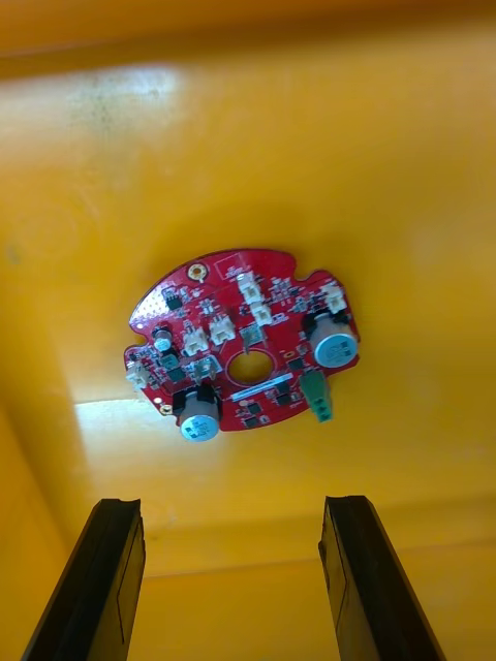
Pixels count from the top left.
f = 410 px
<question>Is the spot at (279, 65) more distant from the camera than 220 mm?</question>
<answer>No</answer>
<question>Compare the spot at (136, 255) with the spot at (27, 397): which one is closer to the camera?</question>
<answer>The spot at (136, 255) is nearer the lens.</answer>
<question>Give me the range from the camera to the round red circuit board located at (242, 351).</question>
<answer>164 mm, roughly.</answer>
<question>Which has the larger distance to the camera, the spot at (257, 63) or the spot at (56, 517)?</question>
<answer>The spot at (56, 517) lies farther out.</answer>
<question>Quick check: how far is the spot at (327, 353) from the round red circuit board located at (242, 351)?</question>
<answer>They're about 35 mm apart.</answer>
